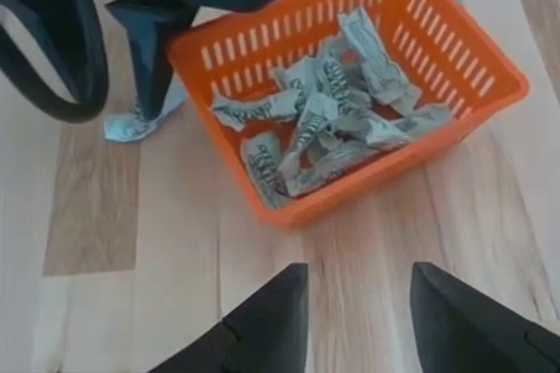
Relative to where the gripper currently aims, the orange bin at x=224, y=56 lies 2.4 in to the left and 1.5 in up.
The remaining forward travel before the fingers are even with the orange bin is 6.8 in.
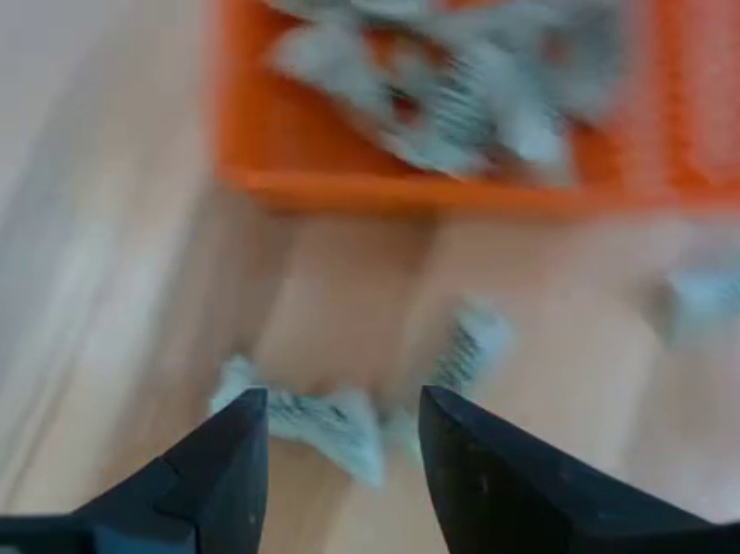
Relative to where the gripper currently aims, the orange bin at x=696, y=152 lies 4.3 in to the right and 1.8 in up.
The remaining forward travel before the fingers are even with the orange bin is 3.0 in.
